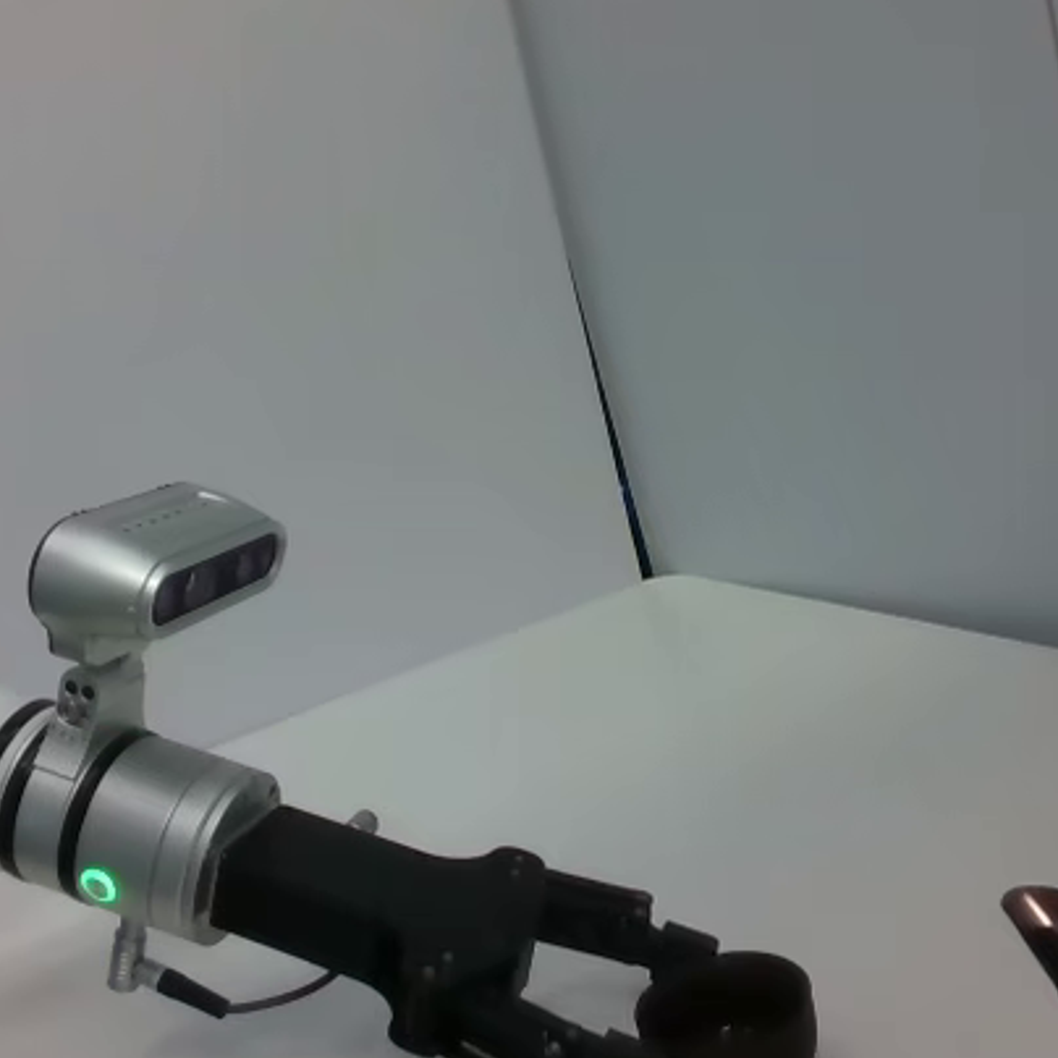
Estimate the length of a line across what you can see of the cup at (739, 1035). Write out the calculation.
Actual size: about 4.6 cm
Endpoints: (657, 1049), (814, 1023)
Apparent size = sqrt((814 - 657)^2 + (1049 - 1023)^2) = 159 px
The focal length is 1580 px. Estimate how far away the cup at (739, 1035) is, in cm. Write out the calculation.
Distance from the camera = focal length * actual size / apparent size = 1580 * 4.6 / 159 = 45.7 cm
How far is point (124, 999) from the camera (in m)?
0.62
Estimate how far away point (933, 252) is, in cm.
73.5
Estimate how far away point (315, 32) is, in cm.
90.8
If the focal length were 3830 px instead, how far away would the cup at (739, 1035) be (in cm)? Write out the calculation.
Distance from the camera = focal length * actual size / apparent size = 3830 * 4.6 / 159 = 110.8 cm
